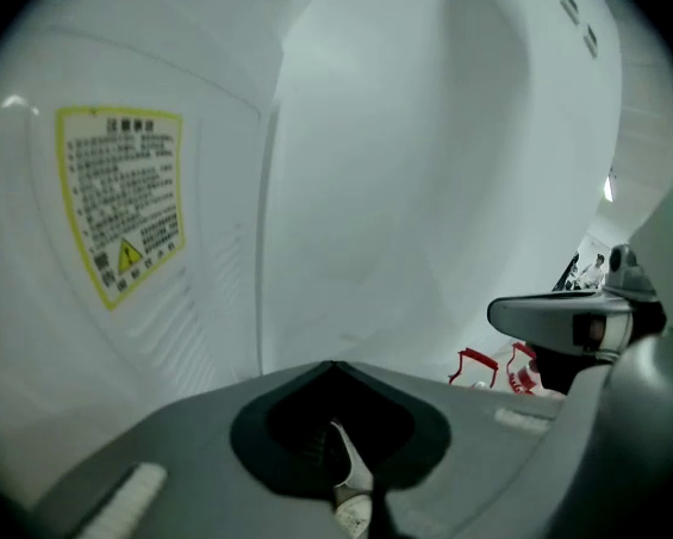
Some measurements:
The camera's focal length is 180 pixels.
Comparing the surface at (435,264) and the surface at (261,330), the smaller distance from the camera belongs to the surface at (435,264).
Taking depth into account, the surface at (396,177) and the surface at (261,330) are 397 millimeters apart.
The z-distance from the camera to the surface at (391,110) is 167 millimeters.
Relative to the camera, the surface at (385,166) sits at a depth of 207 millimeters.
Seen from the camera, the surface at (436,140) lies at a depth of 188 millimeters.
The surface at (396,177) lies at roughly 216 millimeters from the camera.
Measured in 3D, the distance from the surface at (436,140) to the surface at (391,110) is 71 millimeters.
